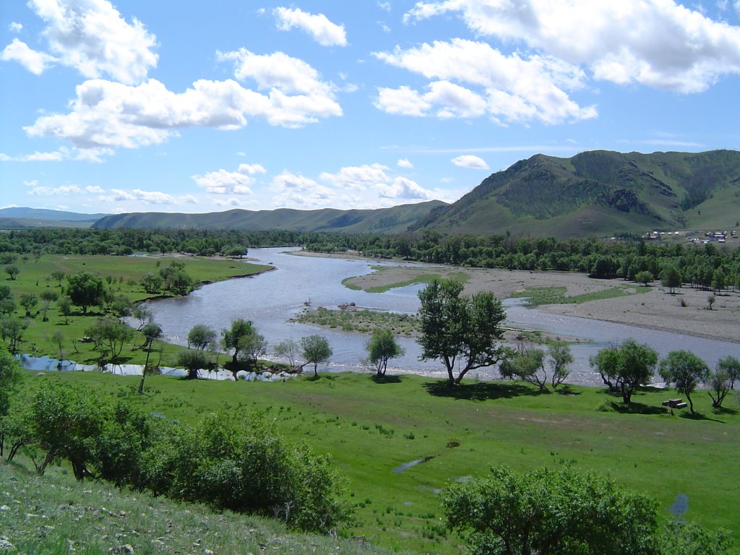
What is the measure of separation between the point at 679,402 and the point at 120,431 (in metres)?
54.2

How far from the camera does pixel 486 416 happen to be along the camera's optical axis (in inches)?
1957

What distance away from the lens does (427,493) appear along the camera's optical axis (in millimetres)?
31734

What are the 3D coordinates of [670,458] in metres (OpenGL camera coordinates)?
(22.56, -13.60, -38.09)

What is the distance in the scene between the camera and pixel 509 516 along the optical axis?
19.3 m

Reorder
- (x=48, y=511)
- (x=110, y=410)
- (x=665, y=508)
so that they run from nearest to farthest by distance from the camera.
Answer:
1. (x=48, y=511)
2. (x=110, y=410)
3. (x=665, y=508)

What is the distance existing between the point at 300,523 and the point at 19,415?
14.1 meters

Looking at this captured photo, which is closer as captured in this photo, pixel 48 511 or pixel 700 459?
pixel 48 511

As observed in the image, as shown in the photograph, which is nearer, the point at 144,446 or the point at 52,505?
the point at 52,505

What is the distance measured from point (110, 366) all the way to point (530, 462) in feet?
198

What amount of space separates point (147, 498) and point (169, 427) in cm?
825

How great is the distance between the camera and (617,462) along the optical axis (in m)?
37.0

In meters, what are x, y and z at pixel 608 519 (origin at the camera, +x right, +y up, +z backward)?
(8.62, -8.75, -18.34)

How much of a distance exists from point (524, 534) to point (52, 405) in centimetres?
2098

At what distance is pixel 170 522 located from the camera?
16.8 meters

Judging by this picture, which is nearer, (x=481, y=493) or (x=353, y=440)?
(x=481, y=493)

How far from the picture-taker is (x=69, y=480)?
20.9 meters

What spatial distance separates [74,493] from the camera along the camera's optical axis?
17.3 meters

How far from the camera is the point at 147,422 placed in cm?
2669

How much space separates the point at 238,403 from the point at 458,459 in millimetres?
23205

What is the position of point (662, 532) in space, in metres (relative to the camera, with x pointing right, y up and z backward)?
(13.62, -11.91, -23.62)

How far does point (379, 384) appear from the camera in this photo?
63.8 metres

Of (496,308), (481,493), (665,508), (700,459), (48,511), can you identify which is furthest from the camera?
(496,308)
